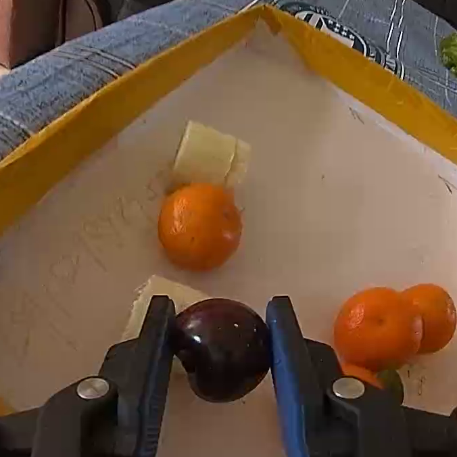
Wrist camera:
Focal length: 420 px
<question>If you stood in front of the camera looking at it, would the yellow-rimmed tray at x=398, y=86 be on your left?</question>
<answer>Yes</answer>
<question>Which side edge of the frame is the yellow-rimmed tray at x=398, y=86 closest to: right or left?</question>
<answer>Right</answer>
